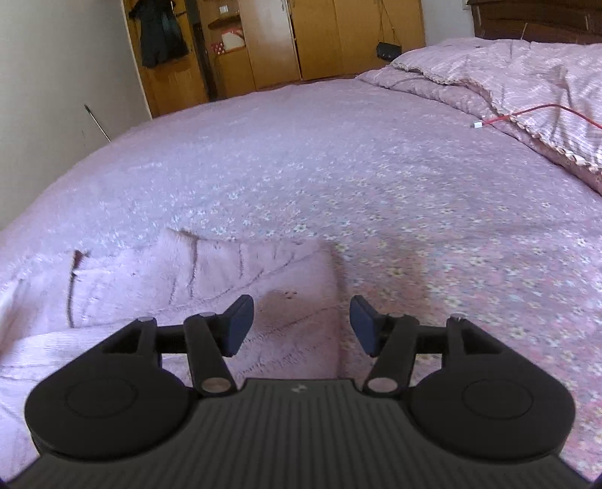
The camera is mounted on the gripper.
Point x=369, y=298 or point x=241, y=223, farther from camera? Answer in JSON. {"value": "point x=241, y=223"}
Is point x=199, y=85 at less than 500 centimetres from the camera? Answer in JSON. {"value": true}
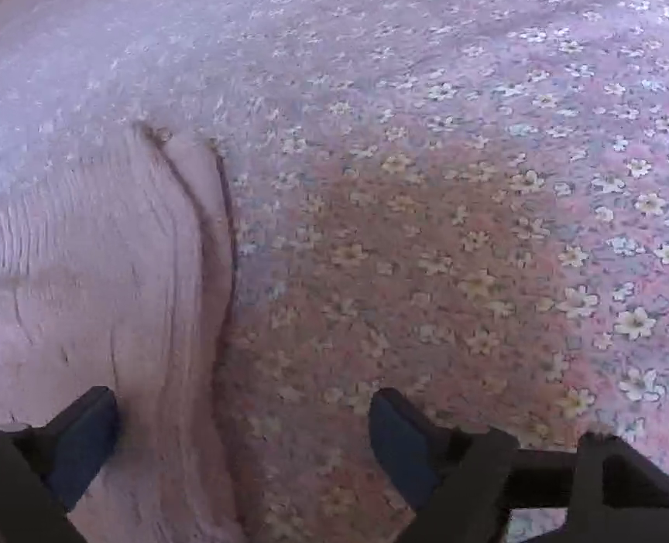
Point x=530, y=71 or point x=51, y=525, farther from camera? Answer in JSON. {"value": "point x=530, y=71"}
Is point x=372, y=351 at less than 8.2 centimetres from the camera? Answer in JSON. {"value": false}
